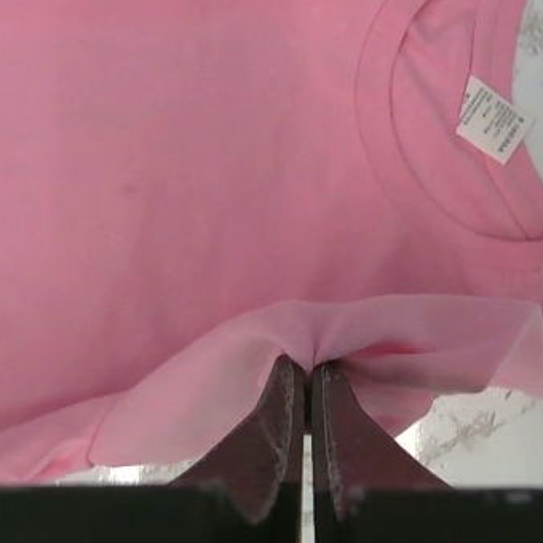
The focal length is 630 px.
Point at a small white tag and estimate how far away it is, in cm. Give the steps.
Position in the image: (492, 123)
Edges: (463, 103), (520, 142)
Span in pixels = sqrt((520 - 463)^2 + (142 - 103)^2) = 69 px
True span ≈ 3.7 cm
Distance from the camera = focal length * true span / span in pixels = 630 * 3.7 / 69 = 33.8 cm
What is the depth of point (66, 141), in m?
0.338
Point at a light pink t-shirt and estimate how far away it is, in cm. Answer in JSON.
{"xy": [138, 154], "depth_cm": 33.7}
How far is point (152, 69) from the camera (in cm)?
34.0
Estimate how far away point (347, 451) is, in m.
0.088
